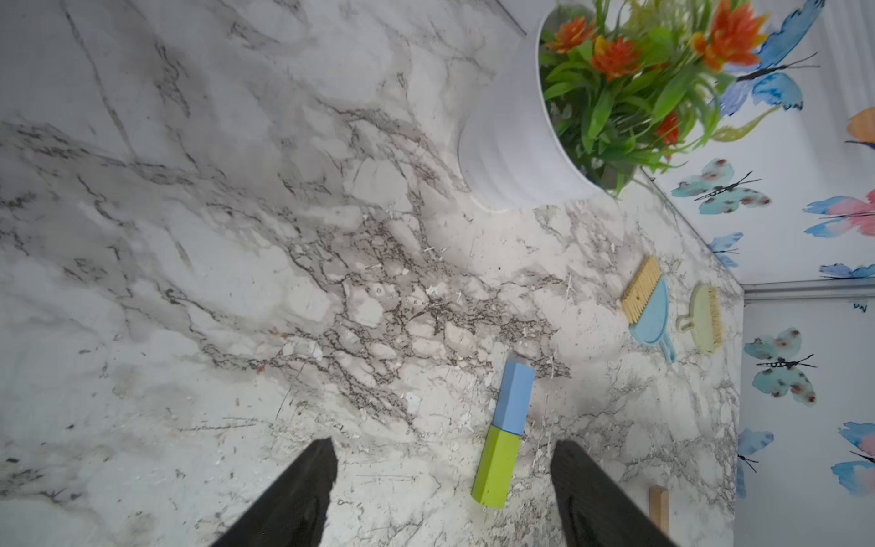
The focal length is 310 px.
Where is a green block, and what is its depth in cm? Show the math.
Location: (490, 488)
Edges: (479, 463), (512, 472)
Span in pixels = sqrt((512 - 479)**2 + (472 - 463)**2) = 34 px
Real span ~ 3.2 cm
Depth = focal length * real span / span in pixels = 310 * 3.2 / 34 = 29.2 cm
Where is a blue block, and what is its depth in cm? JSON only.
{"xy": [512, 409], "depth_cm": 29.0}
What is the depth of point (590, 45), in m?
0.174
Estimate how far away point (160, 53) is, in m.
0.184
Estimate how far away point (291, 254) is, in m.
0.214
